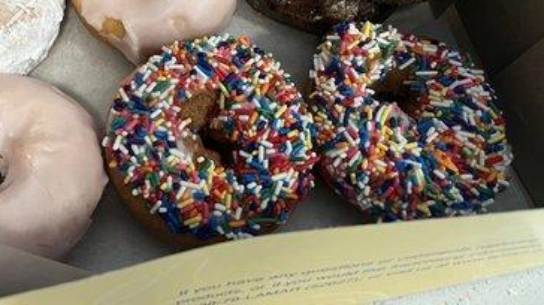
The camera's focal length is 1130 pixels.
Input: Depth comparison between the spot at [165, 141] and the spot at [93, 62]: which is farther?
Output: The spot at [93, 62].
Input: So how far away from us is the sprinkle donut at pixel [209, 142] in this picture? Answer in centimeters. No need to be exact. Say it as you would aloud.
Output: Fifty centimetres.
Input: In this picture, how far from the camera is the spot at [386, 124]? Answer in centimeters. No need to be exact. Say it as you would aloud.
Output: Forty-eight centimetres.
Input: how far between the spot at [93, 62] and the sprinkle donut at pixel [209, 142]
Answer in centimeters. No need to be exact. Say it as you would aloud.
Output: Seven centimetres.
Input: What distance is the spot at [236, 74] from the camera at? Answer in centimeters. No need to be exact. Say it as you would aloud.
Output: Forty-eight centimetres.
